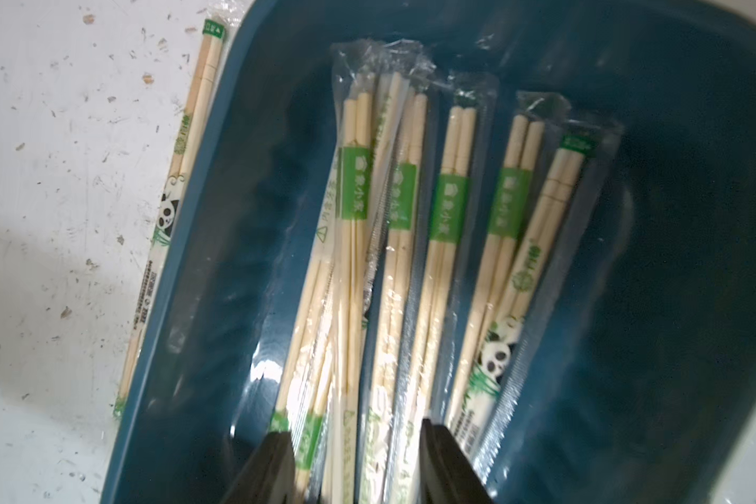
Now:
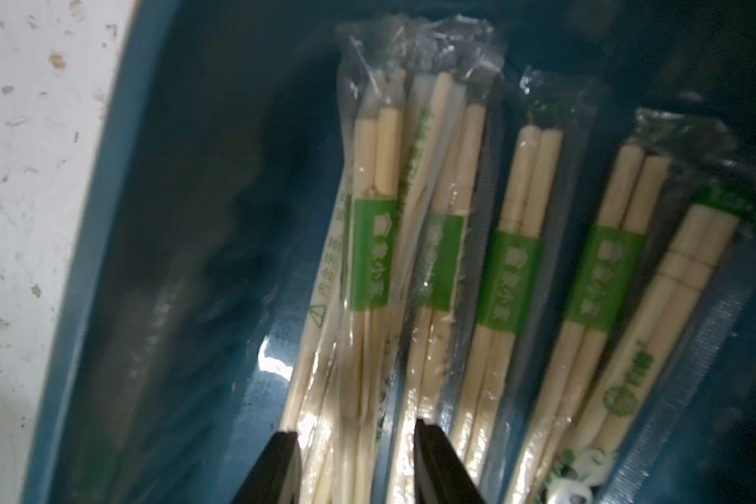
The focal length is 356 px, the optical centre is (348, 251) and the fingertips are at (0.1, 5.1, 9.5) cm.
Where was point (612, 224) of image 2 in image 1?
[513, 165]
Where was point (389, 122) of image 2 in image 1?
[364, 101]
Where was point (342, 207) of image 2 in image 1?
[336, 160]
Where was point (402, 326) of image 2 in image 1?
[379, 241]
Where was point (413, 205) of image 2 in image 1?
[381, 153]
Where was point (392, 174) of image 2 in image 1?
[366, 134]
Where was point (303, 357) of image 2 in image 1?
[313, 265]
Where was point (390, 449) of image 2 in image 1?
[374, 335]
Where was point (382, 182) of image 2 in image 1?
[360, 138]
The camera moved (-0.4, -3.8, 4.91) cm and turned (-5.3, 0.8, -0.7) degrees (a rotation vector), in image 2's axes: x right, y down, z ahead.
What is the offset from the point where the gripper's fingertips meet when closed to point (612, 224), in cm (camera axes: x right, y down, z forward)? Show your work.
Same point in image 1: (513, 165)
Lens distortion: small
With the camera's turn undone = (513, 165) rotated by (5.3, -0.8, 0.7) degrees = (513, 132)
Disparity in x = 513 - 612 = -99 px
Pixels from centre = 513 - 348 = 165 px
Depth = (focal length * move right - pixels from centre * move ahead) / disparity = (356 * (-0.4) - 165 * 4.91) / (-99) = (-142.4 - 810.15) / (-99) = -952.55 / (-99) = 9.6 cm
Right of the camera = (x - centre x) * depth / focal length = (612 - 348) * 9.6 / 356 = 7.1 cm
Down from the camera = (y - centre y) * depth / focal length = (224 - 251) * 9.6 / 356 = -0.7 cm
From the fingertips = (right, down, depth) - fingertips = (7.1, -0.7, 9.6) - (0.1, 5.1, 9.5) = (7.0, -5.8, 0.1) cm
Would closing now pinch that exact spot? no
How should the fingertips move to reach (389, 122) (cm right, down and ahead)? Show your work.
Same point in image 1: (364, 101)
Lens distortion: small, but non-square pixels can throw off triangulation
Depth ≈ 8.4 cm
Right of the camera ≈ 1.0 cm
Down from the camera ≈ -2.8 cm
From the fingertips = (right, down, depth) - fingertips = (1.0, -2.8, 8.4) - (0.1, 5.1, 9.5) = (0.9, -7.9, -1.1) cm
Would closing now pinch that exact spot? no
